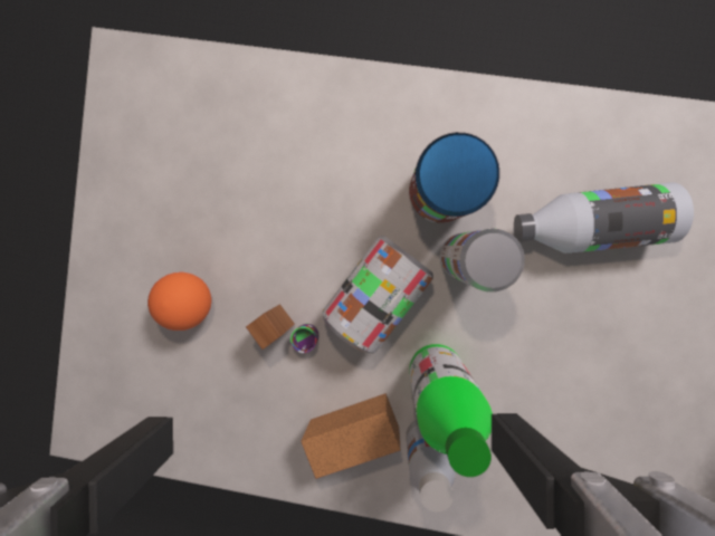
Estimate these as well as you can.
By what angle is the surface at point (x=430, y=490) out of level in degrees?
0
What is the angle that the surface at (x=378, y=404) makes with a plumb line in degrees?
0
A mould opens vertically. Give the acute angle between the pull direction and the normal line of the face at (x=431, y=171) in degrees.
0
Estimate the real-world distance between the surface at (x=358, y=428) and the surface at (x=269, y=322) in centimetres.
14.7
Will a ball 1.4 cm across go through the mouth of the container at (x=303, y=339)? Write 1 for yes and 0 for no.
1
